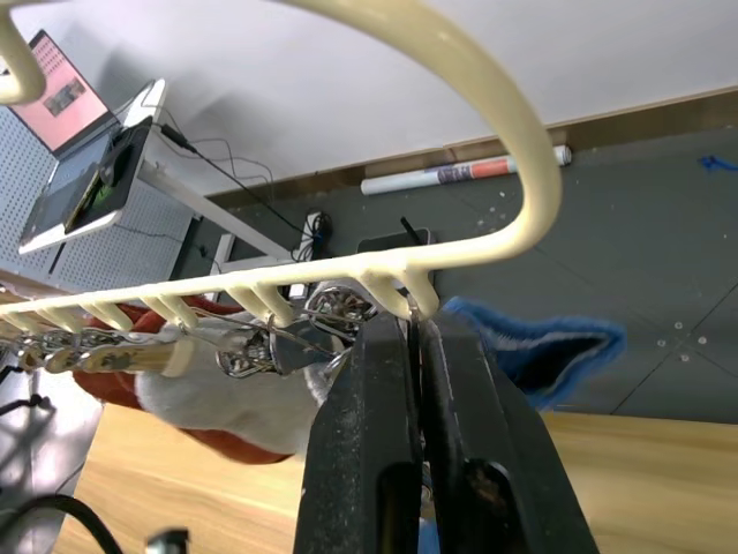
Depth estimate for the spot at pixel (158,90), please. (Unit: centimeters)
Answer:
Roughly 108 cm from the viewpoint.
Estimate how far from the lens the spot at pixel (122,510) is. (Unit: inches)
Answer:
The depth is 20 in.
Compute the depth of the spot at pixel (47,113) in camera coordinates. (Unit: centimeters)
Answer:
123 cm, roughly.
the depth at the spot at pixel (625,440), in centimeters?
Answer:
Around 28 cm.
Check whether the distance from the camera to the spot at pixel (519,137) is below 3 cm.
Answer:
No.
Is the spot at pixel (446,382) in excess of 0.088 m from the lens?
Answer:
No.
